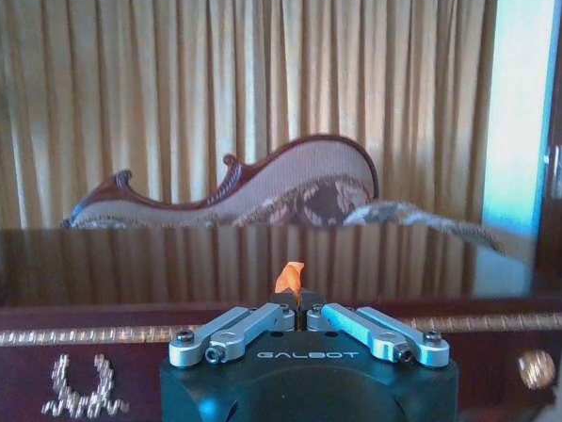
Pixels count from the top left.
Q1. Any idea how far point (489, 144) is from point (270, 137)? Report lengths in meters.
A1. 1.36 m

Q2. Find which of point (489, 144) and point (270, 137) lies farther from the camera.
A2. Point (270, 137)

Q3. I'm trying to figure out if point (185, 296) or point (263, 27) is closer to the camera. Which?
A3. Point (185, 296)

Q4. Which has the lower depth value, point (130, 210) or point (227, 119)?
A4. Point (130, 210)

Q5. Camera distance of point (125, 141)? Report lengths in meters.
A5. 2.43 m

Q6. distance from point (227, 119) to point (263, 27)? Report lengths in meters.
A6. 0.64 m

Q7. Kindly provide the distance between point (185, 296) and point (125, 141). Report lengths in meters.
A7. 2.26 m

